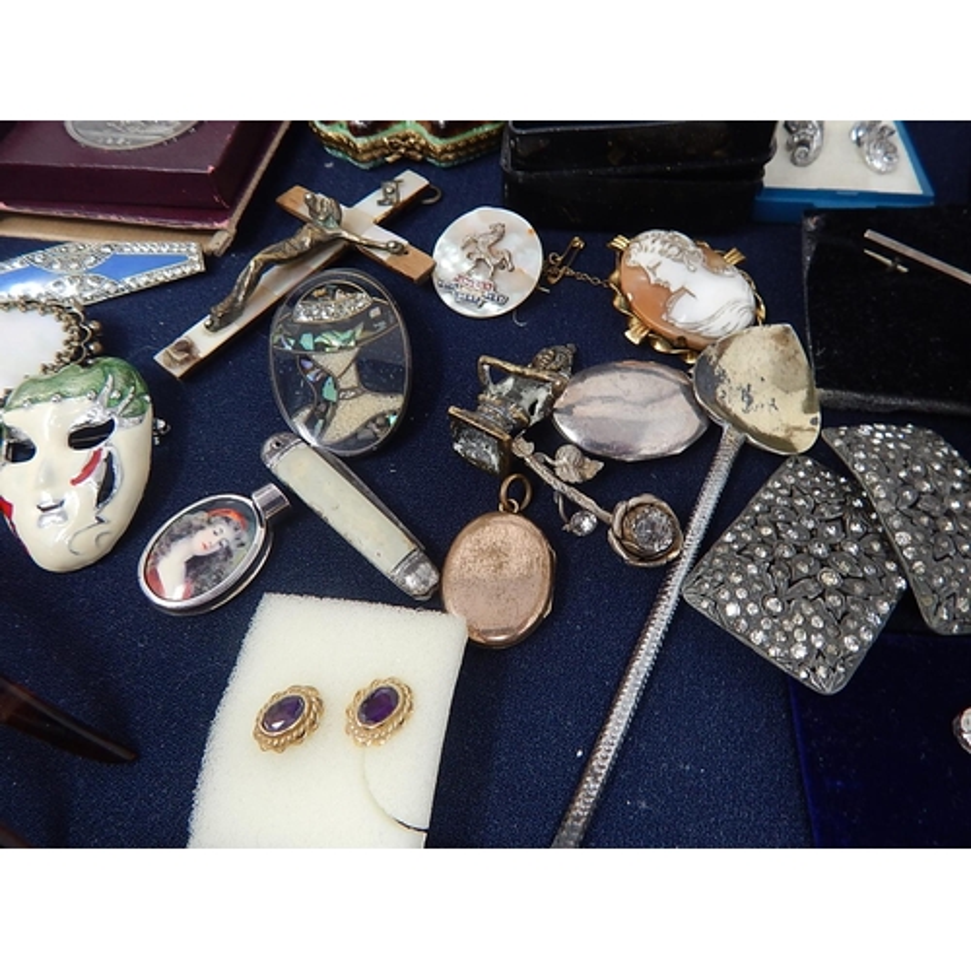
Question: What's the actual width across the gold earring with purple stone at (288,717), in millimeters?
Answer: 11 millimeters

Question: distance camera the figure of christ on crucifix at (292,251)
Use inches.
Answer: 11.4 inches

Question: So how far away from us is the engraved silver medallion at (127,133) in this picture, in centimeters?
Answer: 30.0 centimeters

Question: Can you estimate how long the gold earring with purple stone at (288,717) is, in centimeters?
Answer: 1.6 centimeters

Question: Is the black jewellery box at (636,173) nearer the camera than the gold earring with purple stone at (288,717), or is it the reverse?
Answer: the gold earring with purple stone

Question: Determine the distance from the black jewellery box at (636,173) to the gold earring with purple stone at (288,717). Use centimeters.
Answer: 16.3 centimeters

